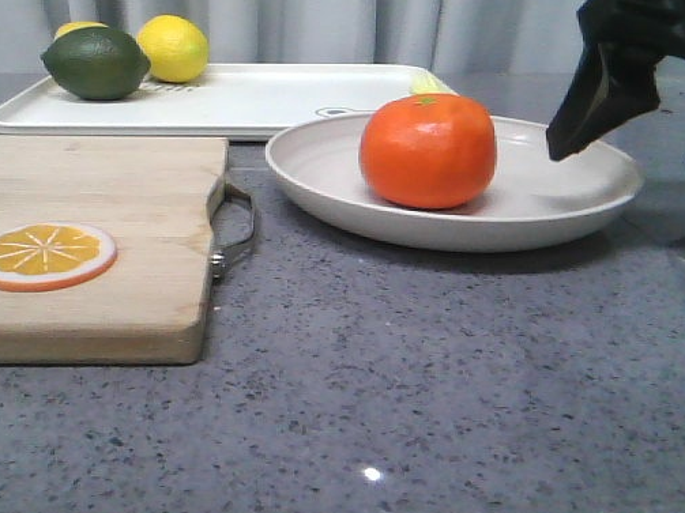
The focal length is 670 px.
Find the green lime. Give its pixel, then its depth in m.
(91, 63), 0.574 m
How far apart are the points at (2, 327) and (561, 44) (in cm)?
76.0
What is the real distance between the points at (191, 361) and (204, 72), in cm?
53.1
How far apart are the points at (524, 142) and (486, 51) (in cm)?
40.4
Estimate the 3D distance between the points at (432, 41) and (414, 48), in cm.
2.2
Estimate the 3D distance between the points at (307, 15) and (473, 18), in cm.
18.5
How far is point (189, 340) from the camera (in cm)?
23.3
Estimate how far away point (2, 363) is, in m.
0.234
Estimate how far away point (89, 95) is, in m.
0.589
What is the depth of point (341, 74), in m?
0.712
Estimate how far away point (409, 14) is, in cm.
73.9
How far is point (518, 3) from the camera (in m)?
0.797
